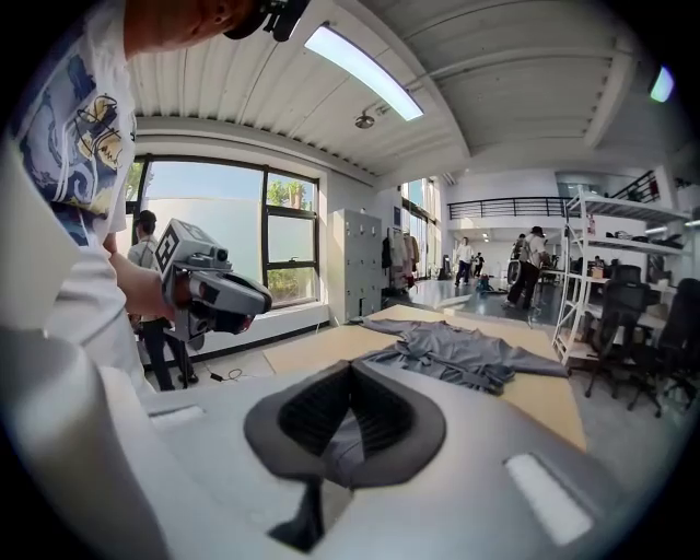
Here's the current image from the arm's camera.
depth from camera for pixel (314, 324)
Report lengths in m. 2.63 metres
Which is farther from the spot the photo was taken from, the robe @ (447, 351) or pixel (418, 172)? Pixel (418, 172)
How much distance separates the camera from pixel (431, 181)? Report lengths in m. 5.97 metres
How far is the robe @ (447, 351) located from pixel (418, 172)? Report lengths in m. 3.04 metres
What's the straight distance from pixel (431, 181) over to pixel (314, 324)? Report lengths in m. 7.15 metres
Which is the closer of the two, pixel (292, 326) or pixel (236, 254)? Pixel (236, 254)
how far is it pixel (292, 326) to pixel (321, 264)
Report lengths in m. 1.14 metres
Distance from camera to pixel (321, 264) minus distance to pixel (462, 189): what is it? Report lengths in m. -3.15 metres
